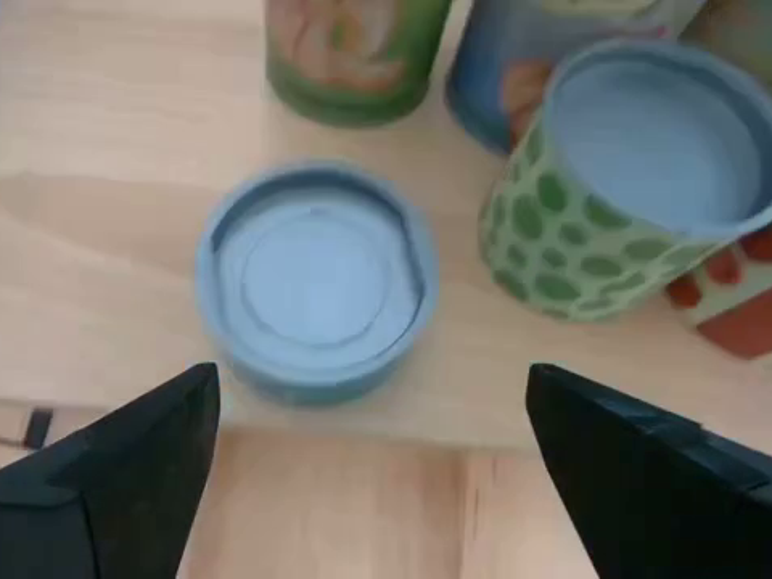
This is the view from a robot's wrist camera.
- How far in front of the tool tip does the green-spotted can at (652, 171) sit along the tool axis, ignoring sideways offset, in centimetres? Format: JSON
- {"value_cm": 4}
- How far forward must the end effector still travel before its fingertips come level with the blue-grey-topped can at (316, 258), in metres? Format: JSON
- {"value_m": 0.04}
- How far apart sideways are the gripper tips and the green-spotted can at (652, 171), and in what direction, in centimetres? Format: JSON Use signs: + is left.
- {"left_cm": -7}
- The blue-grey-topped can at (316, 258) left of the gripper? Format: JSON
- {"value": true}
